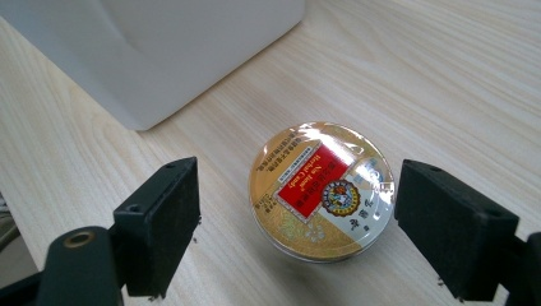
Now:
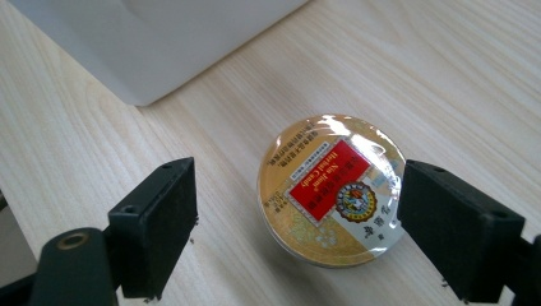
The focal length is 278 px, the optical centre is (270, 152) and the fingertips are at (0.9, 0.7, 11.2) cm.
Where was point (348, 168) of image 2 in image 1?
[331, 168]
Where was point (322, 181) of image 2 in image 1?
[307, 181]
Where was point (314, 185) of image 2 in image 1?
[300, 185]
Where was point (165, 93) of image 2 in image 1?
[163, 118]
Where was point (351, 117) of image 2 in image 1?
[331, 123]
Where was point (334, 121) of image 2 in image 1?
[316, 128]
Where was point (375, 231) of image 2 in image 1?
[360, 223]
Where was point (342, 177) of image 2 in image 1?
[326, 177]
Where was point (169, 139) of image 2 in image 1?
[167, 159]
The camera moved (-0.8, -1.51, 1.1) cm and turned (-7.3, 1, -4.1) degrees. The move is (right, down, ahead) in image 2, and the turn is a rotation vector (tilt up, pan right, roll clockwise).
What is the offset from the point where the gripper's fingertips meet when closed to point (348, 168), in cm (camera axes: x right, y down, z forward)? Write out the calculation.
Same point in image 1: (331, 168)
Lens distortion: small
Without the rotation = (331, 168) rotated by (7.3, -1, 4.1) degrees = (326, 137)
Parallax in y = 137 - 168 = -31 px
Pixels from centre = 137 - 152 = -15 px
Depth = (focal length * move down - pixels from centre * move ahead) / parallax = (278 * (-1.51) - (-15) * 1.1) / (-31) = (-419.78 - (-16.5)) / (-31) = -403.28 / (-31) = 13.0 cm
Right of the camera = (x - centre x) * depth / focal length = (348 - 270) * 13.0 / 278 = 3.6 cm
Down from the camera = (y - centre y) * depth / focal length = (168 - 152) * 13.0 / 278 = 0.7 cm
From the fingertips = (right, down, depth) - fingertips = (3.6, 0.7, 13.0) - (0.9, 0.7, 11.2) = (2.7, 0.0, 1.8) cm
If I closed now, would that point be between the fingertips? no
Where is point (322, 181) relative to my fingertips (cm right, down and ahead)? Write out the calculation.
Same point in image 1: (307, 181)
Lens distortion: small
Without the rotation = (307, 181) rotated by (7.3, -1, 4.1) degrees = (301, 148)
Parallax in y = 148 - 181 = -33 px
Pixels from centre = 148 - 152 = -4 px
Depth = (focal length * move down - pixels from centre * move ahead) / parallax = (278 * (-1.51) - (-4) * 1.1) / (-33) = (-419.78 - (-4.4)) / (-33) = -415.38 / (-33) = 12.6 cm
Right of the camera = (x - centre x) * depth / focal length = (322 - 270) * 12.6 / 278 = 2.4 cm
Down from the camera = (y - centre y) * depth / focal length = (181 - 152) * 12.6 / 278 = 1.3 cm
From the fingertips = (right, down, depth) - fingertips = (2.4, 1.3, 12.6) - (0.9, 0.7, 11.2) = (1.5, 0.6, 1.4) cm
If I closed now, would that point be between the fingertips? maybe
